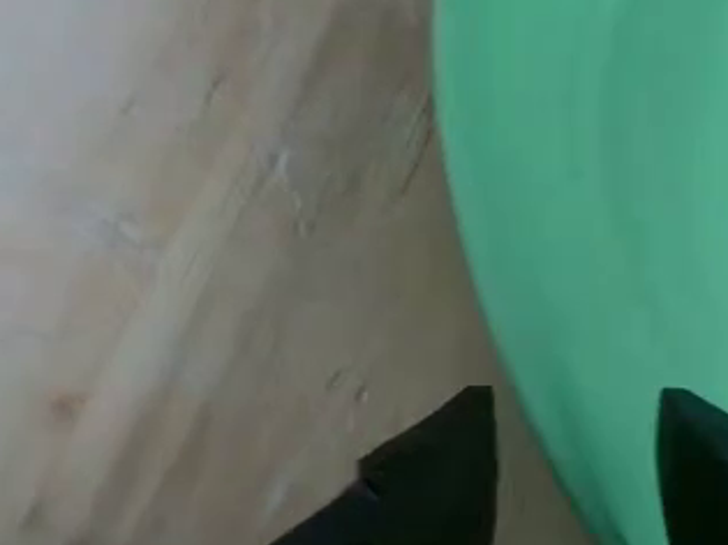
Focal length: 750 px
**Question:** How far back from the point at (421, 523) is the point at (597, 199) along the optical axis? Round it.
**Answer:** ~6 cm.

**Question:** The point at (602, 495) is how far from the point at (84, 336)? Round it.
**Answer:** ~9 cm.

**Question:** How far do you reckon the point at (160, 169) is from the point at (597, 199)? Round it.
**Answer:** ~7 cm.

